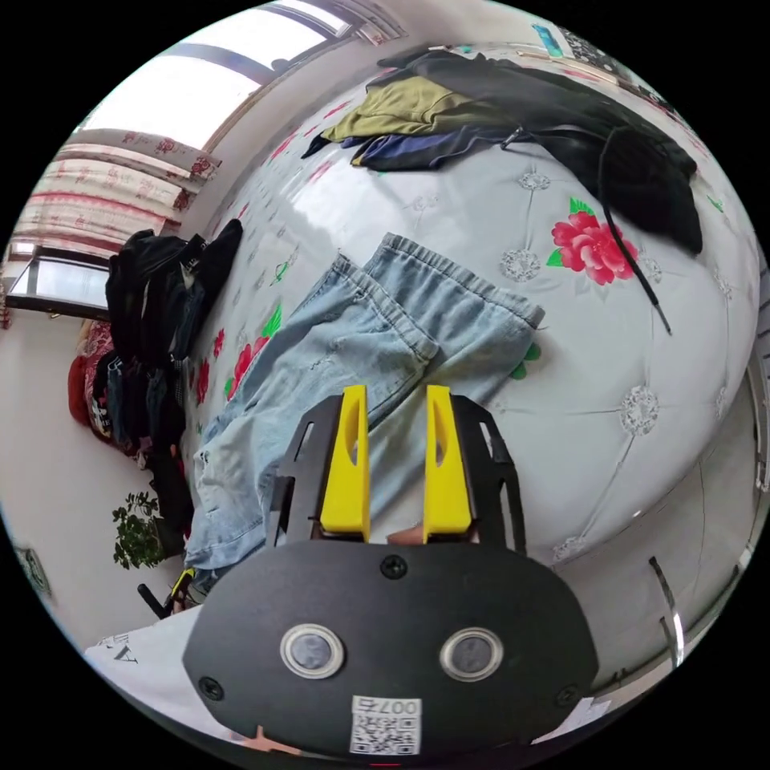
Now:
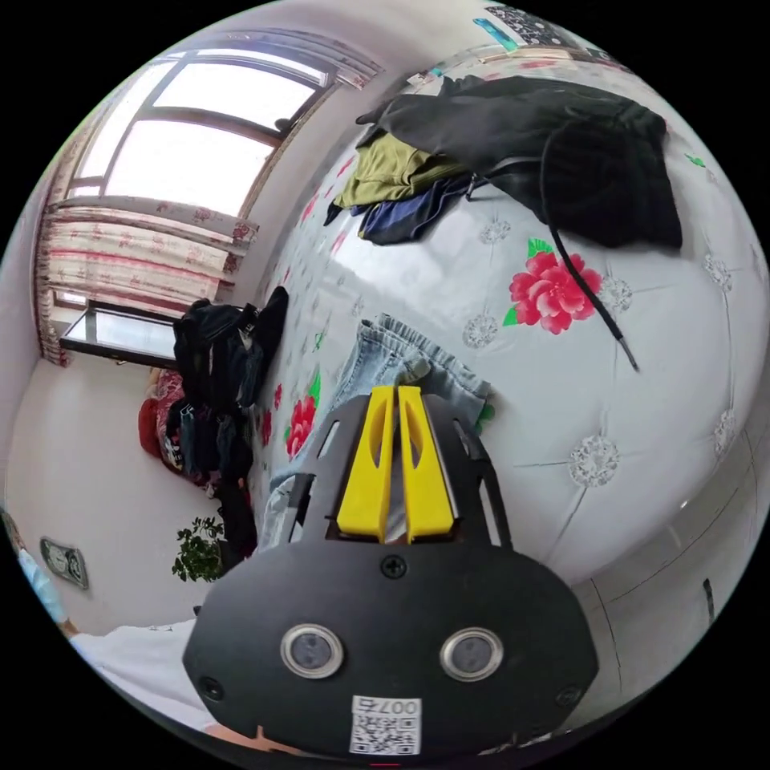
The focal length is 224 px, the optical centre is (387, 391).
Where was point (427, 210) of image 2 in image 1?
[452, 146]
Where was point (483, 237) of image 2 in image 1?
[520, 182]
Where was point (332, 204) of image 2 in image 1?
[318, 138]
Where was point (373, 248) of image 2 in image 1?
[371, 174]
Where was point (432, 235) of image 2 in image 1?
[457, 168]
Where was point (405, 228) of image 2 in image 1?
[421, 158]
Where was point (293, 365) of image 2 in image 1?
[241, 304]
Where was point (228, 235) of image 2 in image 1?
[186, 169]
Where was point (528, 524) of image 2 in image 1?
[578, 480]
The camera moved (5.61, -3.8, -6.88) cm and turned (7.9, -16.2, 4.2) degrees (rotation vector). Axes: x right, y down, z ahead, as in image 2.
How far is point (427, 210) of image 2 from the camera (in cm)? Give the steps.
Match in image 1: (452, 146)
Lens distortion: too large to triangulate
Estimated depth: about 26.2 cm
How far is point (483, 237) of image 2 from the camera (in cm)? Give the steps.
Match in image 1: (520, 182)
Lens distortion: too large to triangulate
Estimated depth: about 20.2 cm
